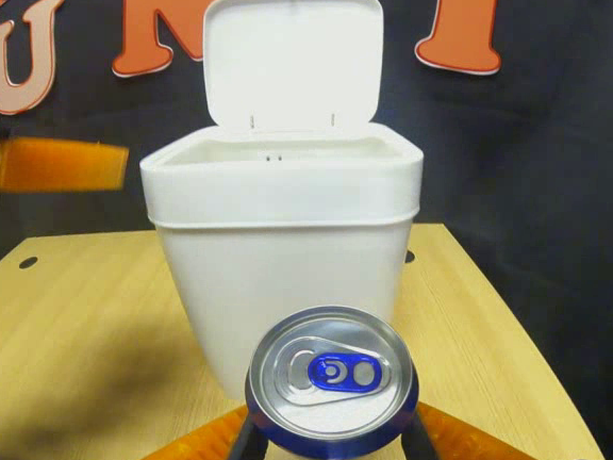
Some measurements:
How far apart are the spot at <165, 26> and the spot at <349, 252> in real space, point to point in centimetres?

53.2 centimeters

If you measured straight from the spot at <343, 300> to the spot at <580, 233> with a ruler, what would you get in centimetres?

59.6 centimeters

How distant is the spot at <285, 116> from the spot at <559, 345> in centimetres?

75.5 centimeters

